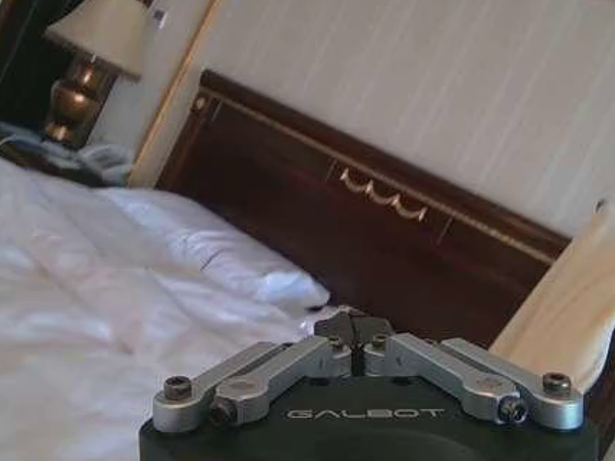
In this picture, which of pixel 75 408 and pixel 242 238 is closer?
pixel 75 408

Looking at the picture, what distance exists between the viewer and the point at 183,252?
183.2 cm

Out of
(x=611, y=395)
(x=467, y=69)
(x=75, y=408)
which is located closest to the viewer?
(x=75, y=408)

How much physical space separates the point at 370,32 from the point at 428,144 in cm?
51.7

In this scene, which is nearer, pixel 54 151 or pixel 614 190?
pixel 614 190

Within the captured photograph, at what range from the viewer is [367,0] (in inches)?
84.83

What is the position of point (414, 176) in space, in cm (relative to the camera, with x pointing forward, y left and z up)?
(193.3, -36.6, 18.6)

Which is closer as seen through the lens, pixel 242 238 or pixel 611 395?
pixel 611 395

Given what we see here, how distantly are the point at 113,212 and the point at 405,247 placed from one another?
3.107ft

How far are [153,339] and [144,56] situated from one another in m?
1.98

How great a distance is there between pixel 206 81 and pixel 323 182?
2.391 feet

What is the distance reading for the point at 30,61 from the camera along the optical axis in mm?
3459

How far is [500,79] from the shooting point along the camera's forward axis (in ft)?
6.19

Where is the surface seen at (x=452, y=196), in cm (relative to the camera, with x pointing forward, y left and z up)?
(186.8, -48.2, 11.3)

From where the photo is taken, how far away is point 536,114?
1.83m

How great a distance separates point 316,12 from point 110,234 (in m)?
1.31

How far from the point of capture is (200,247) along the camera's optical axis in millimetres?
1856

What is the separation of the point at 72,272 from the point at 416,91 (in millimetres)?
1347

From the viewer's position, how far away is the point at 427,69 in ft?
6.60

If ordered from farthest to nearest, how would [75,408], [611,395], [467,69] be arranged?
[467,69], [611,395], [75,408]

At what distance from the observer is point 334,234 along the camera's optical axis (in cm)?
206.1

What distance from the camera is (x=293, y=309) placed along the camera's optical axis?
1.86m

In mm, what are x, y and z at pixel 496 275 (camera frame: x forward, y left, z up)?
(1787, -595, -142)
